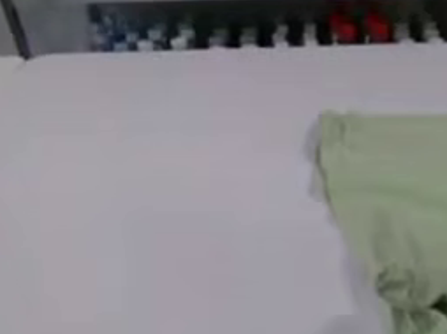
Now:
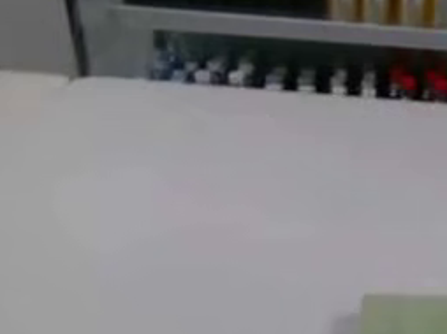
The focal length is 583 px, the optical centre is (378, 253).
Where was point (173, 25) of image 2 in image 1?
out of view
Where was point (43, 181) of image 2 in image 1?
[28, 154]
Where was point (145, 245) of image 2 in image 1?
[131, 196]
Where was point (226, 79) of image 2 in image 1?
[169, 46]
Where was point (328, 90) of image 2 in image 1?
[271, 45]
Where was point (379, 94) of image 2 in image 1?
[321, 43]
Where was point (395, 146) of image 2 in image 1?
[337, 89]
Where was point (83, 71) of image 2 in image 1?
[23, 51]
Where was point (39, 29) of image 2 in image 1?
out of view
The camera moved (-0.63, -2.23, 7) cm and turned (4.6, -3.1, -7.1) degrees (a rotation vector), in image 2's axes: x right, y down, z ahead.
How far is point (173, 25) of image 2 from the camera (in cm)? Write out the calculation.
Same point in image 1: out of view, so can't triangulate
Depth ≈ 120.7 cm
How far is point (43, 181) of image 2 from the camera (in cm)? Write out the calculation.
Same point in image 1: (28, 154)
Lens distortion: small
Without the rotation = (28, 154) rotated by (-4.6, 3.1, 7.1) degrees = (85, 165)
Shift in x = 85 − 43 = 42 px
Pixels from centre = 85 − 378 = -293 px
Depth = (focal length × move right − pixels from centre × move ahead) / shift = (583 × (-0.63) − (-293) × 7) / 42 = (-367.29 − (-2051)) / 42 = 1683.71 / 42 = 40.1 cm
